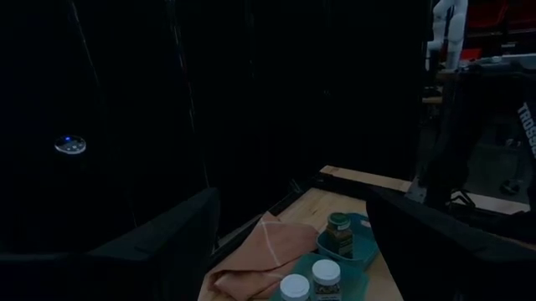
how much do i slide the jaws over and up or down so they're lined up on the lid at (295,284)
Measure in inches.
1.1 in to the right, then 10.8 in down
From the jaws, how far left or right is the white-lidded spice jar at (327,268), in inches?
3.2 in to the right
Guess how far the white-lidded spice jar at (327,268) is from the lens. Measure in inches.
17.2 in
